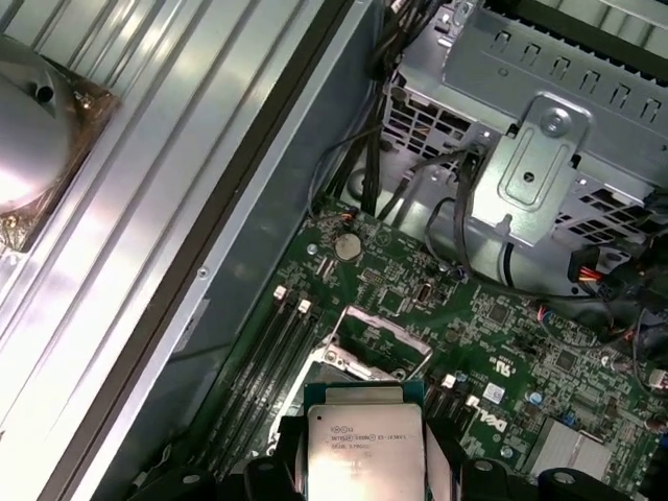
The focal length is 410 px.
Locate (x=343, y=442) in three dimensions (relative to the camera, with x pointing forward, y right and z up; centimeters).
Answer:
(14.4, 0.3, -6.5)

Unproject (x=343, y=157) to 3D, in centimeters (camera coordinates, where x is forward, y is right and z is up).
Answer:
(34.2, 0.8, 8.2)

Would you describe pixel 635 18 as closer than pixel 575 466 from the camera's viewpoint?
No

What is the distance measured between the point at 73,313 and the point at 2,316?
63 millimetres

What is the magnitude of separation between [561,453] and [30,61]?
0.51m

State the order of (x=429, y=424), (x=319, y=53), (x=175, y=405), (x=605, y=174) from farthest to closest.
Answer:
1. (x=175, y=405)
2. (x=605, y=174)
3. (x=319, y=53)
4. (x=429, y=424)

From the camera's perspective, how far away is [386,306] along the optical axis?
0.31 meters

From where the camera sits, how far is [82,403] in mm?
340

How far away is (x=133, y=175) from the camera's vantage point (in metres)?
0.36

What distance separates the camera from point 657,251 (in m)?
0.23

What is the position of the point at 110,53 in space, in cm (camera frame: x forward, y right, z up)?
(37.4, -20.5, 18.6)

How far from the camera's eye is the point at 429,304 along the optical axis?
31.1 centimetres

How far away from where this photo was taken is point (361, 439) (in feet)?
0.47

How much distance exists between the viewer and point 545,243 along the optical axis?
0.33 m

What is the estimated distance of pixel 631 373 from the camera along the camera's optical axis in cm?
29.7

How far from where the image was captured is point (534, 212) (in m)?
0.23

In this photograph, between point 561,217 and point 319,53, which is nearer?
point 319,53

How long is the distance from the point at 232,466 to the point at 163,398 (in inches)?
4.14

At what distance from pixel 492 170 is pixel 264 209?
13.2 cm

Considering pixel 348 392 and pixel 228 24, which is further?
pixel 228 24

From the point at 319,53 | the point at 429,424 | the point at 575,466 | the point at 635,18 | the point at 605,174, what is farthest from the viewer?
the point at 635,18

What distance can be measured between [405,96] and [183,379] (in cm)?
21.7

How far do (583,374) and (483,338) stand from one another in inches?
3.01
